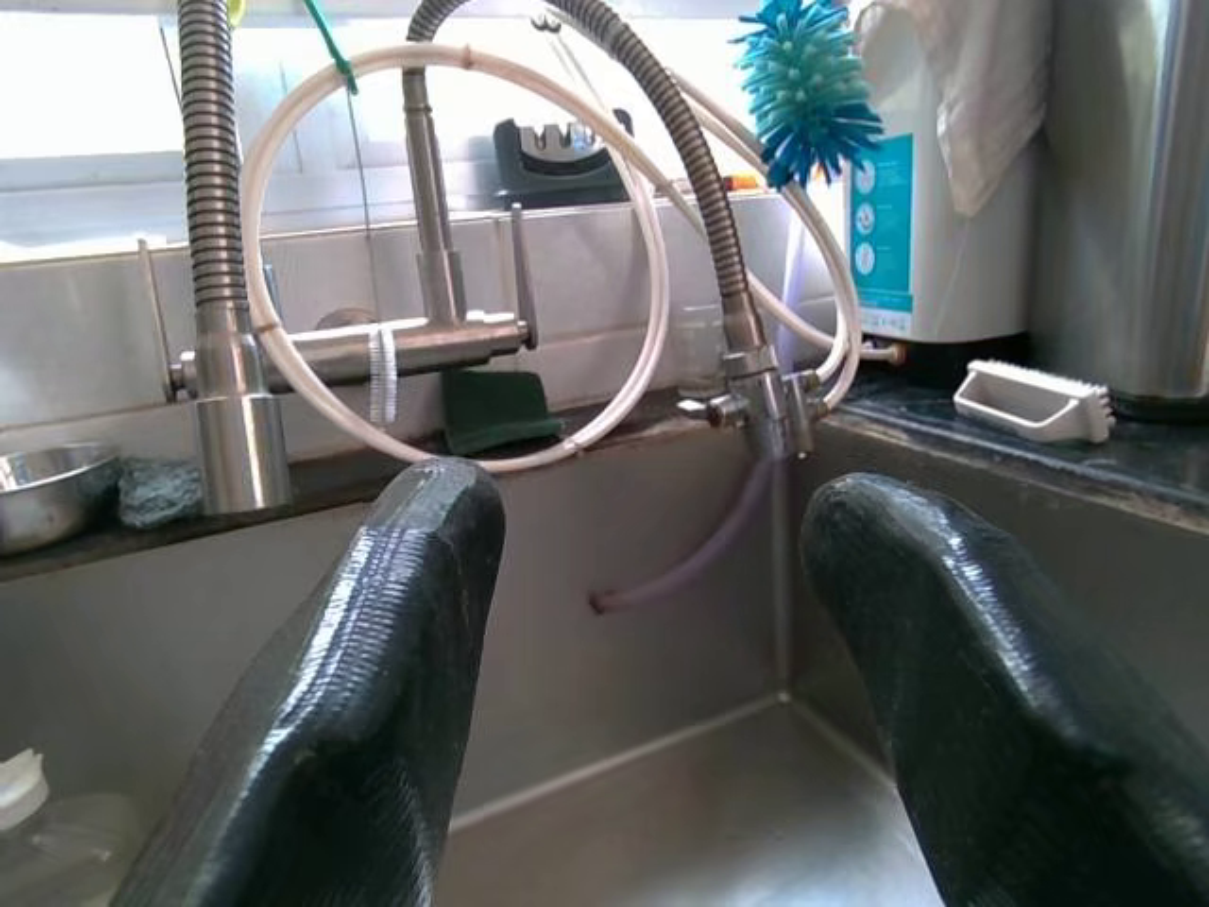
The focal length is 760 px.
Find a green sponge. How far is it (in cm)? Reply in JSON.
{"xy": [493, 407], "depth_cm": 44.9}
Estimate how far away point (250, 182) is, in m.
0.36
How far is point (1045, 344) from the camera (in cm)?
41.8
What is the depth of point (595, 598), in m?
0.46
